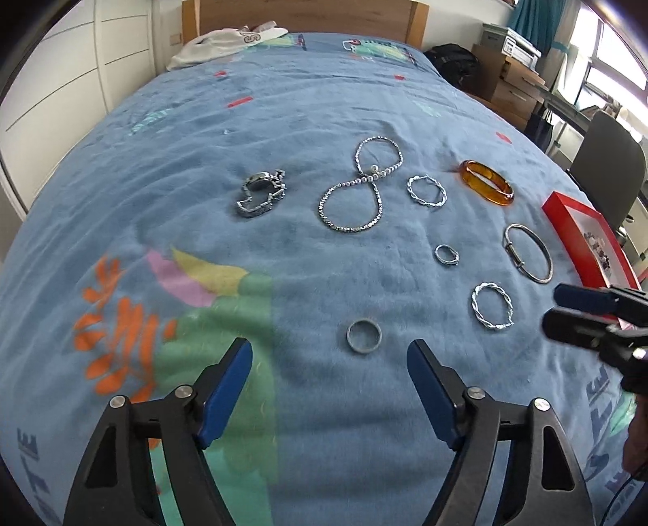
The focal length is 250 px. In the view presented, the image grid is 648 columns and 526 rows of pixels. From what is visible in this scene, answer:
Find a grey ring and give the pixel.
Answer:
(363,337)

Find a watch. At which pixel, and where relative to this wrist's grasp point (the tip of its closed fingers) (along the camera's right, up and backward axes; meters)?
(262, 193), offset (-0.053, 0.101, -0.060)

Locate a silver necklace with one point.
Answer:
(361, 190)

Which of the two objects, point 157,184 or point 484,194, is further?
point 484,194

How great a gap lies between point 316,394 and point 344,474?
0.047m

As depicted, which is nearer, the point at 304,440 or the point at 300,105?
the point at 304,440

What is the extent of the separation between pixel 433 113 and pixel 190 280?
0.489 metres

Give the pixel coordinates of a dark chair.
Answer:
[608, 162]

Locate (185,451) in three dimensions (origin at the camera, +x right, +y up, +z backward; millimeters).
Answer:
(-38, -46, -45)

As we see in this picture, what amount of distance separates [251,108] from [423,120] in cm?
27.2

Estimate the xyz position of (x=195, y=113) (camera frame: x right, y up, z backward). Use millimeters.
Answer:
(-212, 256, -290)

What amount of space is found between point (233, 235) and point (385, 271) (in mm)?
108

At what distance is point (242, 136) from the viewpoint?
239mm

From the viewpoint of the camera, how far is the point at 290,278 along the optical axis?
0.153 metres

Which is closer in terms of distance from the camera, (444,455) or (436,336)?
(444,455)

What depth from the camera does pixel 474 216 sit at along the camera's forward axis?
7.98 inches

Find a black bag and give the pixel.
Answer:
(452, 61)

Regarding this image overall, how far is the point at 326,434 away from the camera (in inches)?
4.25

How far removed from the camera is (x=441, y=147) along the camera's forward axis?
27.0 cm

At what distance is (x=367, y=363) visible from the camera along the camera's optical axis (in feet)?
0.428

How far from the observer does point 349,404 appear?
118 millimetres

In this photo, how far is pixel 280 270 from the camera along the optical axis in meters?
0.155
